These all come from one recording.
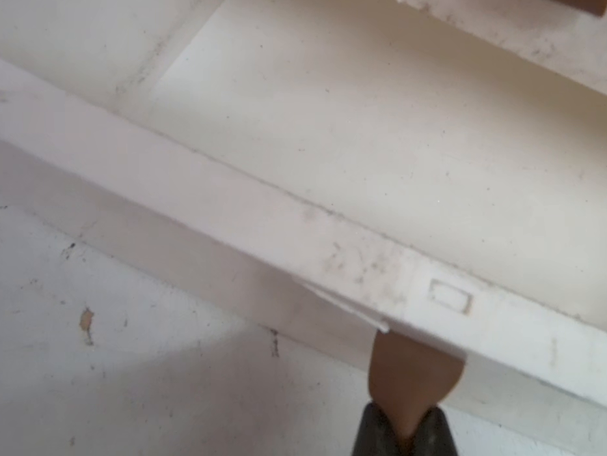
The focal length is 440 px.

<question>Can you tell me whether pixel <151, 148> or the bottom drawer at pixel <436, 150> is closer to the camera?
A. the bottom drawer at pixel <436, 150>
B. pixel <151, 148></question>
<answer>B</answer>
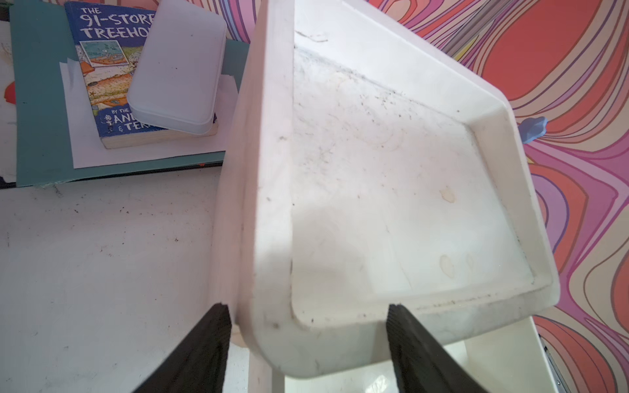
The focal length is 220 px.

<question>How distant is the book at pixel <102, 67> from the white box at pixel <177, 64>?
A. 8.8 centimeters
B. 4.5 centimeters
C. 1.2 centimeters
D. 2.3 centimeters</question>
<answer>A</answer>
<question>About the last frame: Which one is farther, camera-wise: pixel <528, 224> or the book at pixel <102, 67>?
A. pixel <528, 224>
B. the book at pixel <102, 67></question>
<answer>B</answer>
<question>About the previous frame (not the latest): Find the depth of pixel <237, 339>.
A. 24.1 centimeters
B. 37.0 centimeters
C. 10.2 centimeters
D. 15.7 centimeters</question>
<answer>D</answer>
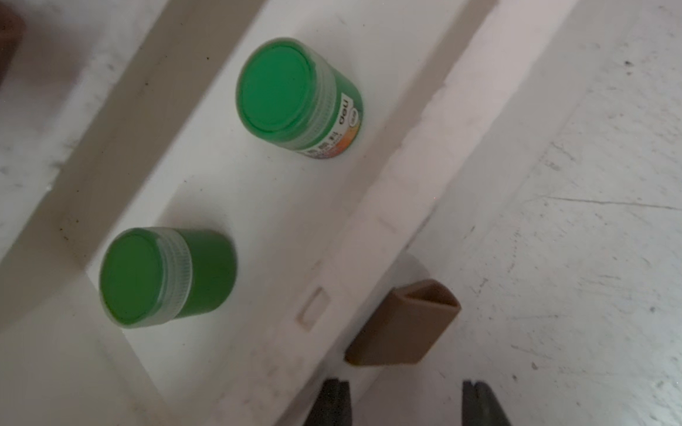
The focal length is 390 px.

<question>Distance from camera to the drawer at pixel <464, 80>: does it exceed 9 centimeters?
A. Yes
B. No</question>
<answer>B</answer>
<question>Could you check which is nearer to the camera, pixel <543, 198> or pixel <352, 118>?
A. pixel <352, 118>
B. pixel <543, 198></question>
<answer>B</answer>
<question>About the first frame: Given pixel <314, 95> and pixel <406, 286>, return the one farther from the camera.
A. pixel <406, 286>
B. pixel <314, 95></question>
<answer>B</answer>
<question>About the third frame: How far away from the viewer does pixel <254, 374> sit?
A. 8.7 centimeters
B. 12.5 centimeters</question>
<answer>A</answer>
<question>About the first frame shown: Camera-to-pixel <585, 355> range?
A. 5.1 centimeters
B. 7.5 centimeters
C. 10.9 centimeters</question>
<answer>B</answer>
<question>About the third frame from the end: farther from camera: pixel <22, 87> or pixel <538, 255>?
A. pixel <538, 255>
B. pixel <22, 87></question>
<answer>A</answer>
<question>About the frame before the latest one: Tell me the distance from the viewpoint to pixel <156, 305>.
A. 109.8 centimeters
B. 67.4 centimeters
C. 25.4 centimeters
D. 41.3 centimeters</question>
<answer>C</answer>
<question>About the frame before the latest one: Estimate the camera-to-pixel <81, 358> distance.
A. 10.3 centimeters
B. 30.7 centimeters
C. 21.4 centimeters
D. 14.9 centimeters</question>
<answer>C</answer>
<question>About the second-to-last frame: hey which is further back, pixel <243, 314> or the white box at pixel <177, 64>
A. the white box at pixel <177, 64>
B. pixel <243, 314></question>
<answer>A</answer>
